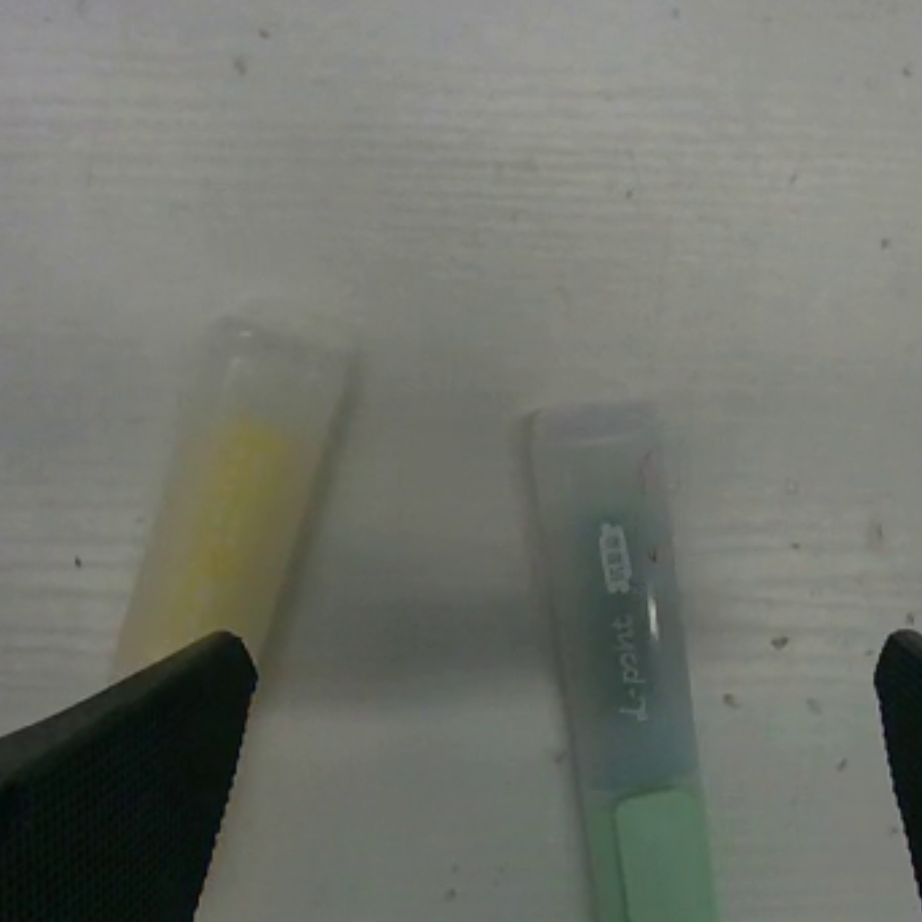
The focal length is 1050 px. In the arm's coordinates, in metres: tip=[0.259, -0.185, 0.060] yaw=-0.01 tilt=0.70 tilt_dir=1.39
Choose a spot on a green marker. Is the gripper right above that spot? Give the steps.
Green marker: at (627, 694)
Spot straight below the gripper: (521, 626)
Gap right in the image ≈ 0.020 m
Gap up in the image ≈ -0.013 m
Image right, in the arm's axes = (cos(yaw), sin(yaw)) = (cos(-0.01), sin(-0.01)) = (1.000, -0.010)
Image up, in the arm's axes = (-sin(yaw), cos(yaw)) = (0.010, 1.000)
Move = gap right × image right + gap up × image up = 0.020 × (1.000, -0.010) + (-0.013) × (0.010, 1.000) = (0.020, -0.013) m
Target = tip + move = (0.259, -0.185) + (0.020, -0.013) = (0.279, -0.198) m
Length of the move = √(0.020² + (-0.013)²) = 0.024 m
Lined up (within 0.02 m)? 0.024 ≥ 0.02, so no
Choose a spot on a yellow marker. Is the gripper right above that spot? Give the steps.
Yellow marker: at (237, 506)
Spot straight below the gripper: (521, 626)
Gap right in the image ≈ -0.049 m
Gap up in the image ≈ 0.025 m
Image right, in the arm's axes = (cos(yaw), sin(yaw)) = (cos(-0.01), sin(-0.01)) = (1.000, -0.010)
Image up, in the arm's axes = (-sin(yaw), cos(yaw)) = (0.010, 1.000)
Move = gap right × image right + gap up × image up = -0.049 × (1.000, -0.010) + 0.025 × (0.010, 1.000) = (-0.049, 0.025) m
Target = tip + move = (0.259, -0.185) + (-0.049, 0.025) = (0.210, -0.160) m
Length of the move = √((-0.049)² + 0.025²) = 0.055 m
Lined up (within 0.02 m)? 0.055 ≥ 0.02, so no
